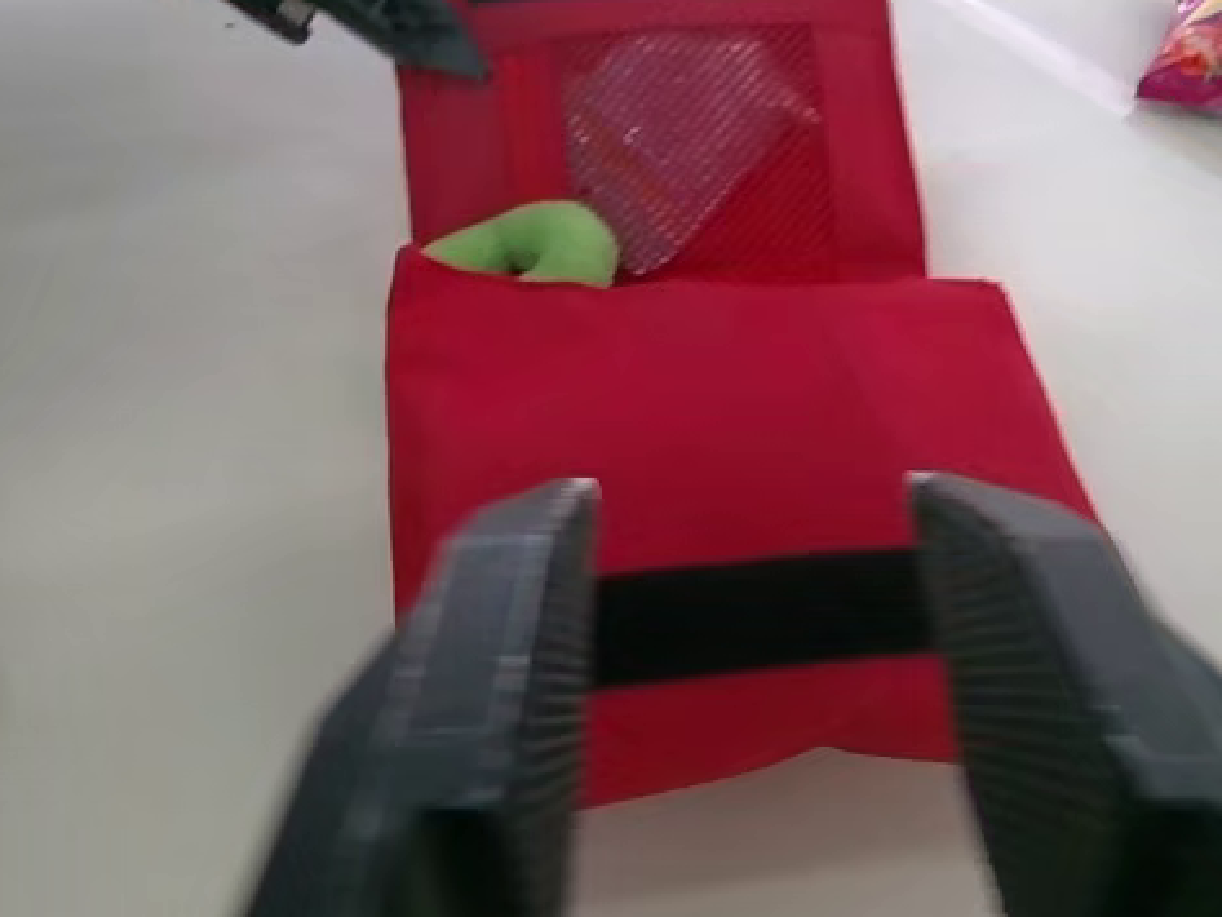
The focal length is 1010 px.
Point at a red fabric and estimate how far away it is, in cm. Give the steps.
Pixel: (722, 120)
Opposite edges: (404, 123), (898, 88)
Apparent size = √((898 − 404)² + (123 − 88)²) = 495 px
Real size ≈ 18.1 cm
Distance from the camera = focal length × real size / apparent size = 1010 × 18.1 / 495 = 36.9 cm
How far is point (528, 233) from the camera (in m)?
0.34
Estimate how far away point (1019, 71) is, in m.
0.55
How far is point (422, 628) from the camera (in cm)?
6.7
